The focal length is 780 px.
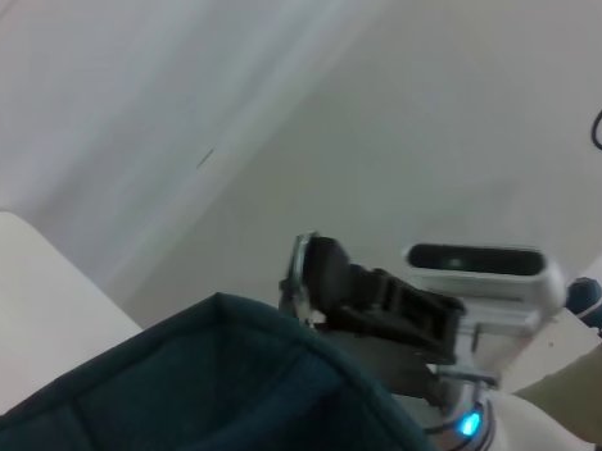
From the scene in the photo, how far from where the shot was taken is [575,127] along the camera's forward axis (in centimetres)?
156.4

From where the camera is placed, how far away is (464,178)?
5.178ft

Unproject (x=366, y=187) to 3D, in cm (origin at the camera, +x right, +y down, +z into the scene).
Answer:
(13.2, -7.6, 158.1)

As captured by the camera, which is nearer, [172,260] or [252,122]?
[252,122]

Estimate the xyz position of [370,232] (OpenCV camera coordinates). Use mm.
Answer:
(141, 14, 1591)

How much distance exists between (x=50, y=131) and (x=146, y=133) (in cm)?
22.3

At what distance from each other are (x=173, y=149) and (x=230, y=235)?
0.516 metres

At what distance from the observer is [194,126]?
1094 mm

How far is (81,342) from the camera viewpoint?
68.7 cm

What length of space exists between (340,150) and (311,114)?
93mm

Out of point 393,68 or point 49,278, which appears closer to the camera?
point 49,278

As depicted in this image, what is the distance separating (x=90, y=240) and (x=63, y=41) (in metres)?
0.503

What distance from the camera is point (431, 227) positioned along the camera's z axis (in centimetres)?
159.0

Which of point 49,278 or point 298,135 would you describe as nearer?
point 49,278

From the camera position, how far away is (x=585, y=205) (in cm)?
158.2

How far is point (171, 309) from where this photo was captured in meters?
1.608

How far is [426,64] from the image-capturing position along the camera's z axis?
5.104 feet

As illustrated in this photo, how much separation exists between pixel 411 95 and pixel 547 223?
0.373 m

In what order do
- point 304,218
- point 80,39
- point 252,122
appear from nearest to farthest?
1. point 80,39
2. point 252,122
3. point 304,218

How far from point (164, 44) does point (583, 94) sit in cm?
102.1

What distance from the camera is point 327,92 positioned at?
156.2 cm

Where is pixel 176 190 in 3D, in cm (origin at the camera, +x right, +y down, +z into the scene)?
(-20.4, -5.8, 127.3)

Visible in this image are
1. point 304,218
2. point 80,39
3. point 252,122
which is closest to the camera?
point 80,39
